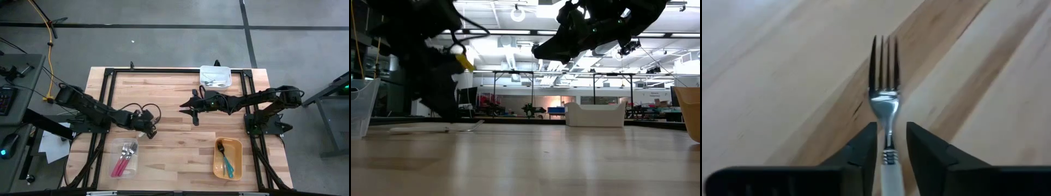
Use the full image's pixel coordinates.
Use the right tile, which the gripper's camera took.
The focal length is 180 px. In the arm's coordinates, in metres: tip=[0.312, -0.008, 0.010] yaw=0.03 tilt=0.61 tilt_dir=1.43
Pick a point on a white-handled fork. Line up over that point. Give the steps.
White-handled fork: at (885, 98)
Spot straight below the gripper: (889, 132)
Offset right in the image ≈ -0.003 m
Offset up in the image ≈ 0.024 m
Image right, in the arm's axes = (cos(yaw), sin(yaw)) = (cos(0.03), sin(0.03)) = (1.000, 0.030)
Image up, in the arm's axes = (-sin(yaw), cos(yaw)) = (-0.030, 1.000)
Move = offset right × image right + offset up × image up = -0.003 × (1.000, 0.030) + 0.024 × (-0.030, 1.000) = (-0.004, 0.024) m
Target = tip + move = (0.312, -0.008) + (-0.004, 0.024) = (0.308, 0.016) m
Distance to move = √((-0.004)² + 0.024²) = 0.024 m
Lined up to begin with (within 0.02 m)? 0.024 ≥ 0.02, so no
